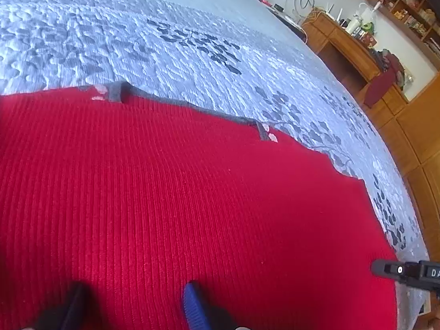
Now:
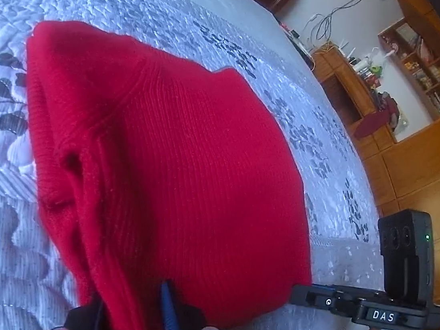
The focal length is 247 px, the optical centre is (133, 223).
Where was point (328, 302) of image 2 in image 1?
moved
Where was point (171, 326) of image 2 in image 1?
on the gripper
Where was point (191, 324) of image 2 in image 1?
on the gripper
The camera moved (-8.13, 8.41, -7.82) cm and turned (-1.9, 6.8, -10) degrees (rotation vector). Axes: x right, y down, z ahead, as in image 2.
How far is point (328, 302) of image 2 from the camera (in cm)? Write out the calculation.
In image 1: it moved, so can't triangulate
Depth by eye ≈ 15.0 cm
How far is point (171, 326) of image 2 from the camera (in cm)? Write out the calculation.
In image 1: it moves with the camera, so can't triangulate
Depth by eye ≈ 8.6 cm
